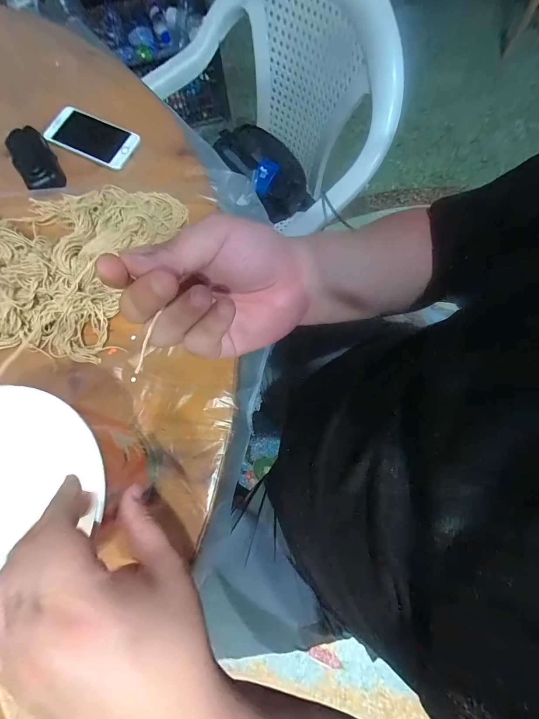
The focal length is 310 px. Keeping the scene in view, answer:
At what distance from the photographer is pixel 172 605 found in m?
0.177

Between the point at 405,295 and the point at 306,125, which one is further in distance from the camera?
the point at 306,125

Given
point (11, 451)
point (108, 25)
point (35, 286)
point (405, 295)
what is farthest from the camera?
point (108, 25)

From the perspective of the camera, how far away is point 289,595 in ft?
1.437

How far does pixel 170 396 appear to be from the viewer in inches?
14.07

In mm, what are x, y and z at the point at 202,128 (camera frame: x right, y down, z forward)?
(-292, -1015, 1341)

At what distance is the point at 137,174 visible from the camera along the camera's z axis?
0.426 metres

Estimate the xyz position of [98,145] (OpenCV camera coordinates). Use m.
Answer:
(-0.244, -0.304, 0.434)

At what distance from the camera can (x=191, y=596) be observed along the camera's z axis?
188mm

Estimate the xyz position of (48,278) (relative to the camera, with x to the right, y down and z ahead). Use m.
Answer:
(-0.258, -0.095, 0.357)

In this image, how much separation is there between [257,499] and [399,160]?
1573 mm

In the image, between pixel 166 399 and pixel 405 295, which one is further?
pixel 166 399

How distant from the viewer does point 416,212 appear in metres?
0.338

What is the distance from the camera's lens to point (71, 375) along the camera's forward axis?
363 millimetres

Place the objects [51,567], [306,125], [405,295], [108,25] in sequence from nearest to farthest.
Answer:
[51,567] < [405,295] < [306,125] < [108,25]

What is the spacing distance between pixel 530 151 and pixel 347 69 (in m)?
1.783

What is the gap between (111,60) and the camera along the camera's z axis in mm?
451

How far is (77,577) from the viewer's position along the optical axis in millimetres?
155

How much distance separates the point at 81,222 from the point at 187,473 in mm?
329

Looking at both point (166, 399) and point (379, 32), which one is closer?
point (166, 399)

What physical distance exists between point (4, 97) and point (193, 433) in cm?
61.3

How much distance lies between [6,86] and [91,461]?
24.66 inches

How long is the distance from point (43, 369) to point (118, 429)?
0.120 metres
